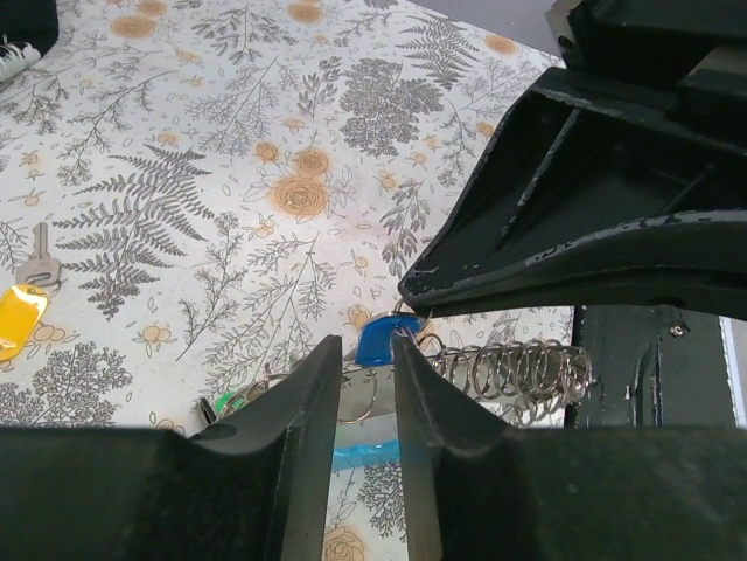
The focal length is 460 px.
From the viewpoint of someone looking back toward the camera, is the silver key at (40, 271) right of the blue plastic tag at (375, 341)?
yes

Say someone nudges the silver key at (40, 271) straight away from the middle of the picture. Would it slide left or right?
left

